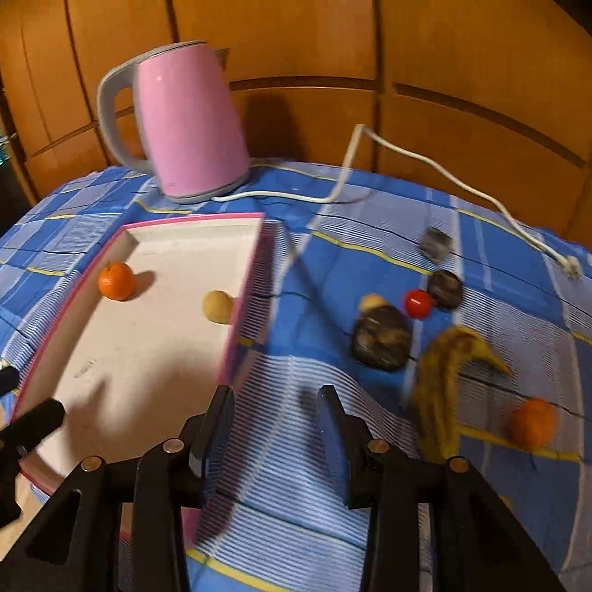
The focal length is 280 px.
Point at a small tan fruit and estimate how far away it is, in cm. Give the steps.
Location: (217, 307)
Opposite edges: (214, 322), (221, 290)
Size in the image = sqrt((221 - 214)^2 + (322 - 290)^2) = 33 px
Real size ≈ 2.7 cm
Depth = focal length * real size / size in the image = 280 * 2.7 / 33 = 22.9 cm
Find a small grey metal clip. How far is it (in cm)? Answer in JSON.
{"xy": [436, 241], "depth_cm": 24.6}
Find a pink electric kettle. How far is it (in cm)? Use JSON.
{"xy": [190, 122], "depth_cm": 28.5}
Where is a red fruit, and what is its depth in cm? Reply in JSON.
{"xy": [418, 302], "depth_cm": 21.3}
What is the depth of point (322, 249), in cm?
27.9
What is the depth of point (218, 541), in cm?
12.7
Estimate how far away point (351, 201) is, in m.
0.342
